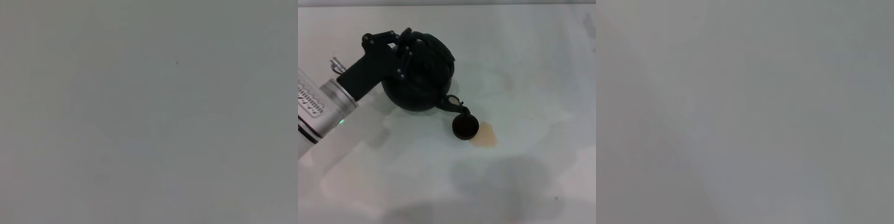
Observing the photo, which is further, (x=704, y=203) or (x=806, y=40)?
(x=806, y=40)

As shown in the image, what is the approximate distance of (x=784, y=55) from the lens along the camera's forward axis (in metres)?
0.52

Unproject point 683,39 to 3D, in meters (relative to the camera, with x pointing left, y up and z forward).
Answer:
(0.049, 0.059, 0.470)

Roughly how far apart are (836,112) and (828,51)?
6.1 cm

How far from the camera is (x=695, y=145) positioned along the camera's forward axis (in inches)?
17.62

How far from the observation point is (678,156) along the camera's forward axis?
43.6cm

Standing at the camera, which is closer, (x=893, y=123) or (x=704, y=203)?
(x=704, y=203)

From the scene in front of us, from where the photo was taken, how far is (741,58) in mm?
497

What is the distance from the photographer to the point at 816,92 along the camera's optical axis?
533mm

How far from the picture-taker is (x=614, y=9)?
0.44 m

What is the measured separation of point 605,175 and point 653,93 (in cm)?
7.4

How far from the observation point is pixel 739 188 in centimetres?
45.8

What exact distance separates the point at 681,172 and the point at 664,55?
0.09 meters

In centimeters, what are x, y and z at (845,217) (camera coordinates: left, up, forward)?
(-8.7, -9.2, 50.7)

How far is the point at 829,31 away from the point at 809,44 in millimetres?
32

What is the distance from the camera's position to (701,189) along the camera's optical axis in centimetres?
43.8

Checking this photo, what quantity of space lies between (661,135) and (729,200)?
7.3cm

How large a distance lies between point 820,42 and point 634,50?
192mm

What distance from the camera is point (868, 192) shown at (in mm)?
531

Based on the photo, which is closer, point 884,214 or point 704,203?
point 704,203

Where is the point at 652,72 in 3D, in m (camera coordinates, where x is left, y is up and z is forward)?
(0.071, 0.031, 0.446)
